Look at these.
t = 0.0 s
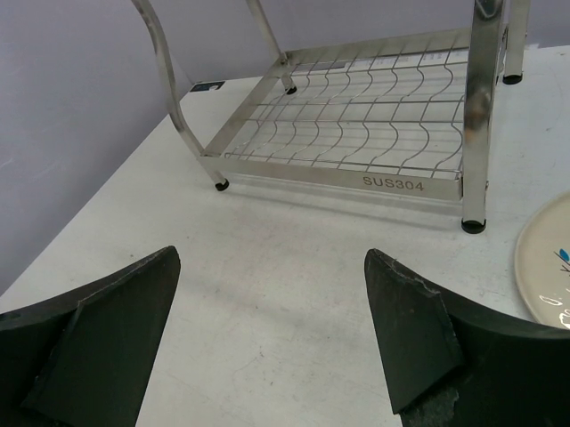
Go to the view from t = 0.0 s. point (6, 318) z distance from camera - 2.9 inches
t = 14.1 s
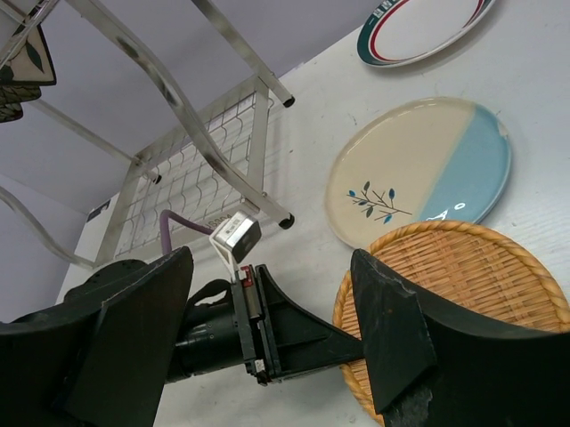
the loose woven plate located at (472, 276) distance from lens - 11.4 inches
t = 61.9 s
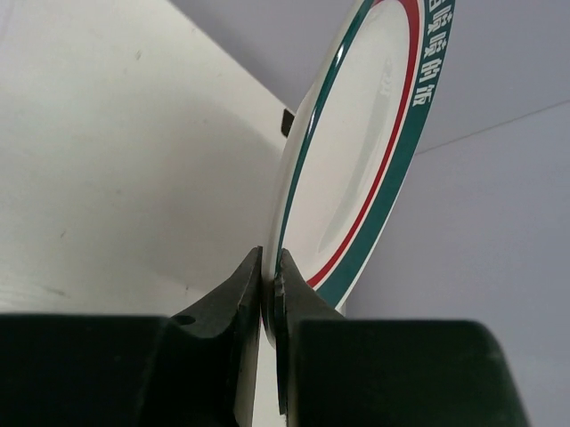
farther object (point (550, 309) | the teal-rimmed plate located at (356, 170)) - point (550, 309)
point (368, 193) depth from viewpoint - 8.9 inches
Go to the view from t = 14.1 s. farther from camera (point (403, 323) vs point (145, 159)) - point (145, 159)
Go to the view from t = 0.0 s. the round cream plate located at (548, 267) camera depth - 12.1 inches
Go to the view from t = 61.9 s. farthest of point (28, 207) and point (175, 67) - point (175, 67)
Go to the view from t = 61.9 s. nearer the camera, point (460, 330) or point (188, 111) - point (460, 330)
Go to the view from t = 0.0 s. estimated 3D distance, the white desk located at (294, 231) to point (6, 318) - 15.6 inches
